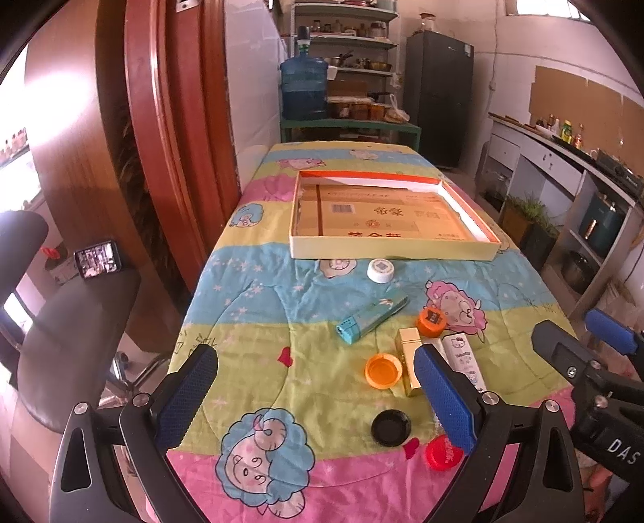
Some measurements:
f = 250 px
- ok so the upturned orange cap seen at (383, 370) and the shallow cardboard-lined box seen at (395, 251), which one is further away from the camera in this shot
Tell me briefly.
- The shallow cardboard-lined box is further.
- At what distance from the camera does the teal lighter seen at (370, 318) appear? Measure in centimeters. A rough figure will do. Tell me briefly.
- Its depth is about 23 cm.
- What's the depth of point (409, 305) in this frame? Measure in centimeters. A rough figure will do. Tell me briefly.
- Roughly 25 cm.
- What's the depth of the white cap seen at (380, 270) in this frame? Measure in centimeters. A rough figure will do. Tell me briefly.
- Approximately 27 cm.
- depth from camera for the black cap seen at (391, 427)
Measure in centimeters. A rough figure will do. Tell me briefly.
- Its depth is about 16 cm.
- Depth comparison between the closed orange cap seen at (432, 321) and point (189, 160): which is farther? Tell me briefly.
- It would be point (189, 160).
